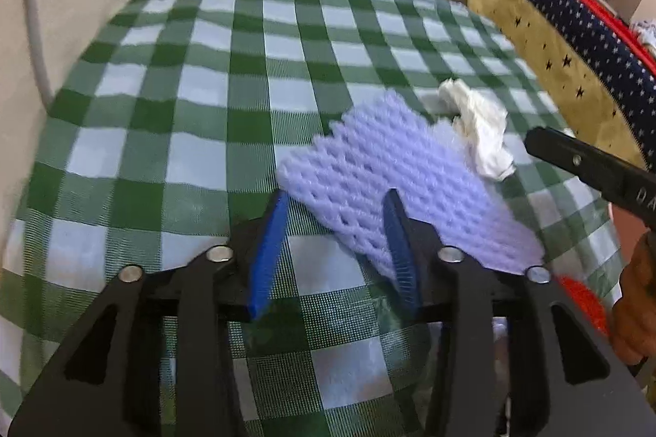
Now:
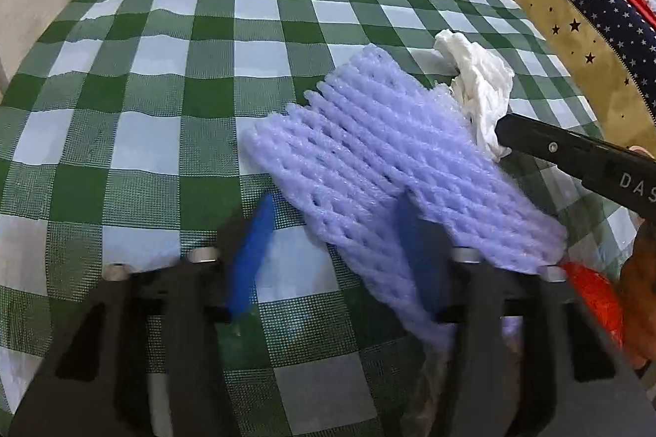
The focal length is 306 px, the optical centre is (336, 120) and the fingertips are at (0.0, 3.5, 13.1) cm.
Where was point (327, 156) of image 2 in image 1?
[350, 180]
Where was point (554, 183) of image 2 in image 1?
[539, 205]
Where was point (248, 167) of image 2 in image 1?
[285, 187]
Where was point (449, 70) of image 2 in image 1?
[450, 110]
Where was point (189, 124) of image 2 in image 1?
[234, 148]
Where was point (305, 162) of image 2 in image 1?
[332, 187]
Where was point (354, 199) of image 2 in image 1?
[376, 214]
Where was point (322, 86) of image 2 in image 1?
[345, 117]
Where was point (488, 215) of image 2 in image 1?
[482, 229]
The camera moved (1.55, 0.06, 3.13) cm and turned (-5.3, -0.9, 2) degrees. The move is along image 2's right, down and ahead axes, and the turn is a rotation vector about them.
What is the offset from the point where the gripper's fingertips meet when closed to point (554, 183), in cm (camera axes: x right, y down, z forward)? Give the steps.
Match in image 1: (539, 205)
Lens distortion: too large to triangulate
Depth ≈ 16.3 cm
Right of the camera ≈ 14.5 cm
Down from the camera ≈ 4.2 cm
Offset = (right, down, depth) − fingertips = (14.5, 4.2, 16.3) − (0.0, 3.5, 13.1) = (14.5, 0.7, 3.2) cm
Would the fingertips close on that exact spot? no
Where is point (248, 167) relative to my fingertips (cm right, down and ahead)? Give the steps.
Match in image 1: (285, 187)
Lens distortion: small
With the camera's turn undone = (285, 187) rotated by (5.3, 0.9, -2) degrees = (293, 159)
Shift in x = 293 − 248 = 45 px
Pixels from centre = 293 − 336 = -43 px
Depth = (focal length × move right − pixels from centre × move ahead) ÷ shift = (306 × 1.55 − (-43) × 3.13) ÷ 45 = (474.3 − (-134.59)) ÷ 45 = 608.89 ÷ 45 = 13.5 cm
Right of the camera = (x − centre x) × depth ÷ focal length = (248 − 336) × 13.5 ÷ 306 = -3.9 cm
Down from the camera = (y − centre y) × depth ÷ focal length = (167 − 120) × 13.5 ÷ 306 = 2.1 cm
Offset = (right, down, depth) − fingertips = (-3.9, 2.1, 13.5) − (0.0, 3.5, 13.1) = (-3.9, -1.4, 0.4) cm
Would the fingertips close on that exact spot? maybe
